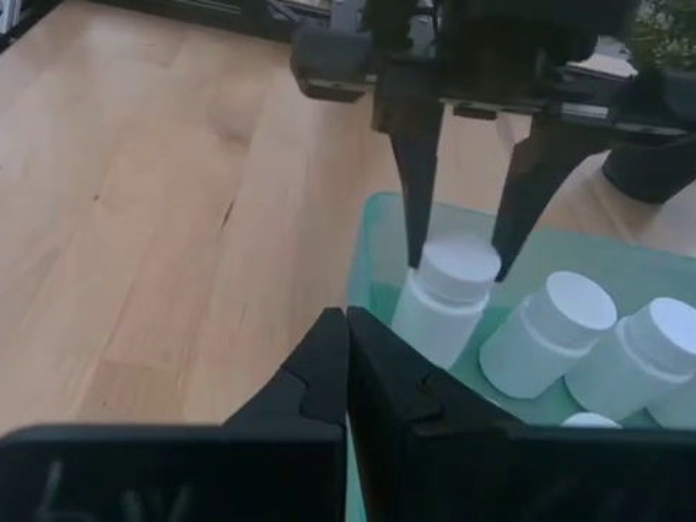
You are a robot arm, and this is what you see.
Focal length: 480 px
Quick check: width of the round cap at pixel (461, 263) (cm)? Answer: 3.5 centimeters
